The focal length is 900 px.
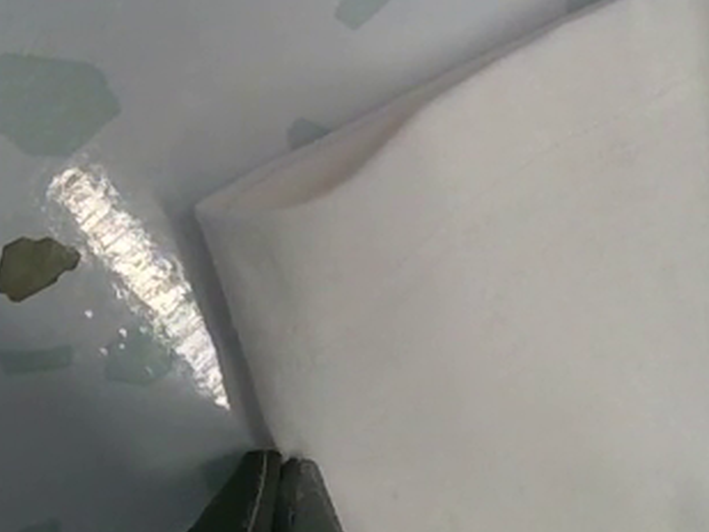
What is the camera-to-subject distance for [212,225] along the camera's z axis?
0.456 feet

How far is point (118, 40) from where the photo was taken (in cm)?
13.1

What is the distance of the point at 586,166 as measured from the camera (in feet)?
0.555

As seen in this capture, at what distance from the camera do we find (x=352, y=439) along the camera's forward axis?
0.499 ft

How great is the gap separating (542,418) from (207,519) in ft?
0.266

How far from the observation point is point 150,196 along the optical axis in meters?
0.136

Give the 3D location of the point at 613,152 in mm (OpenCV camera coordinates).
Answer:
(49, -21, 171)

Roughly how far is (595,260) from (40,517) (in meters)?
0.109

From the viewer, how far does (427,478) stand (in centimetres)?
16.0

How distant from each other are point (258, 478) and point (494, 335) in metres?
0.055

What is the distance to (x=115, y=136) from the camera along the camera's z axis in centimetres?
13.2

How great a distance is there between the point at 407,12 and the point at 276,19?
0.078ft

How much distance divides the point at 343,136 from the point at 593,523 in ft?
0.308

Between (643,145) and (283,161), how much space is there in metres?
0.073

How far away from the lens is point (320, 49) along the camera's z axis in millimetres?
146

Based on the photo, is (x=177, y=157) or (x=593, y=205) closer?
(x=177, y=157)

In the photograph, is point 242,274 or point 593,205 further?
point 593,205

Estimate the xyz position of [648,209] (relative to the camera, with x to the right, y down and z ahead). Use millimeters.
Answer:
(57, -11, 177)

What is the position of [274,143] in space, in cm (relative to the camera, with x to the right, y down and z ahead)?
(-1.3, -1.9, 14.4)

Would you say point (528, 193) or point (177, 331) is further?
point (528, 193)

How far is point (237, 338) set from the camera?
0.145 metres
